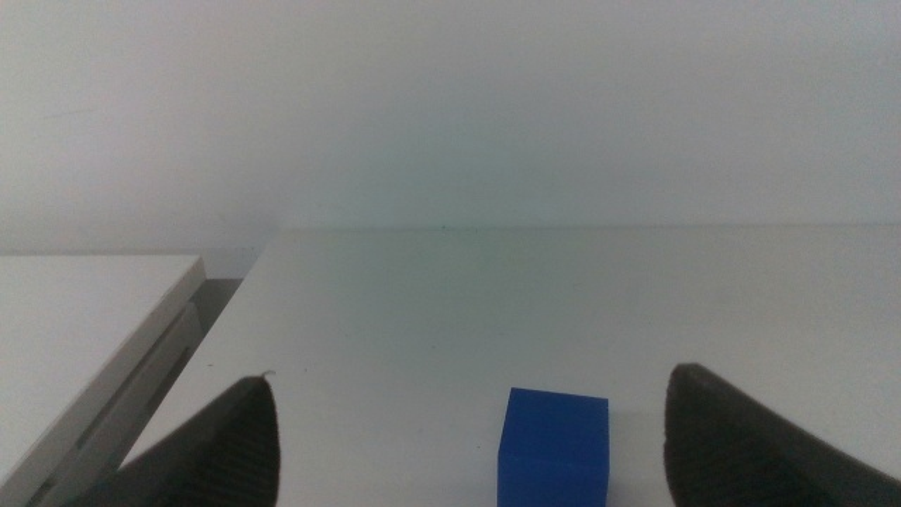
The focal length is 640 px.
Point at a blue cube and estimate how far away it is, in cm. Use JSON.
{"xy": [555, 438], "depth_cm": 29.8}
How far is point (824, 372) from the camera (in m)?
0.423
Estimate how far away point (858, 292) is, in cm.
51.4
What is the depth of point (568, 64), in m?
0.564
